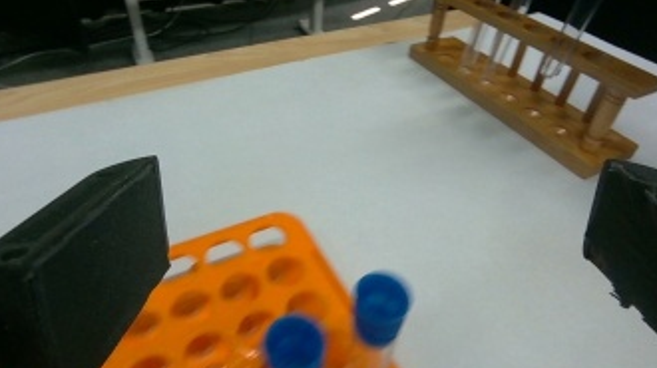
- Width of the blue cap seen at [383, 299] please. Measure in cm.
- around 1.4 cm
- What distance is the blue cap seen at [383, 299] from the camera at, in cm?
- around 12.2 cm
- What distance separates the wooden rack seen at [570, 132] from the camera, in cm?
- around 38.0 cm
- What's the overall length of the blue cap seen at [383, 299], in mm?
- around 20 mm
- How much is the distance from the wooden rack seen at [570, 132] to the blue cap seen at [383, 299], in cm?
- around 32.9 cm
